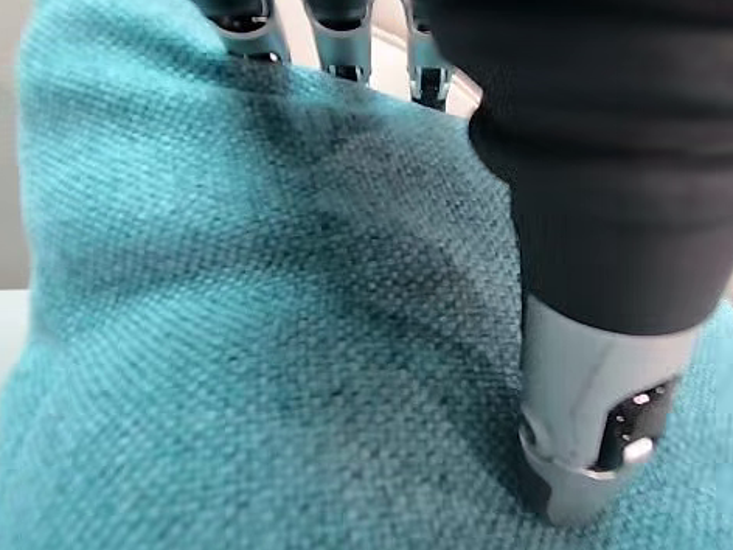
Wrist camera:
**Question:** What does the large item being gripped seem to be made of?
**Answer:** Woven fabric

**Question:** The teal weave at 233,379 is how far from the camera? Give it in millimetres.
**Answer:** Approximately 86mm

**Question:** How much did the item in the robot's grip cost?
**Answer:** I can't tell its price from the photo.

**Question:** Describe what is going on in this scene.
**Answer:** A robotic hand with black and silver fingers is holding a piece of teal woven fabric that fills most of the view. One finger is close to the camera on the right, and three more fingertips show along the top edge. The background is pale and mostly hidden.

